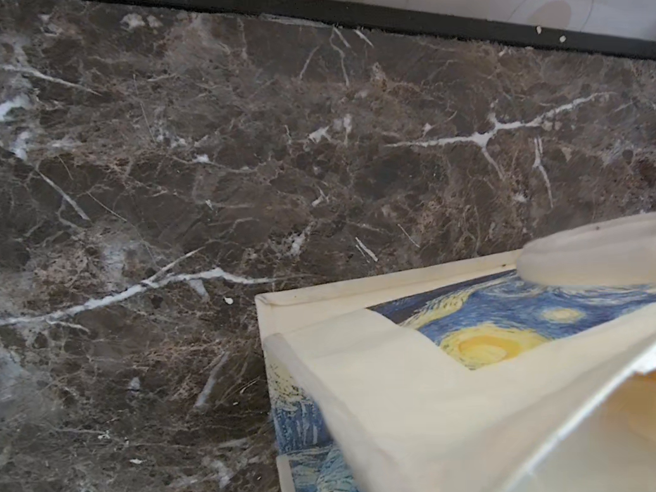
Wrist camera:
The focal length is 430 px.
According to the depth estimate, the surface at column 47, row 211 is 32.6 cm from the camera.
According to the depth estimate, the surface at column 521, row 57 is 43.9 cm from the camera.
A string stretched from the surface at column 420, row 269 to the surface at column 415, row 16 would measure 24.1 cm.
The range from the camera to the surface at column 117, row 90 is 35.1 cm.
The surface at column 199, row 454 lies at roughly 31.3 cm from the camera.
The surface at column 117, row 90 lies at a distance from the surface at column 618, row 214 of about 48.3 cm.
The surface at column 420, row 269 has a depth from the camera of 36.9 cm.
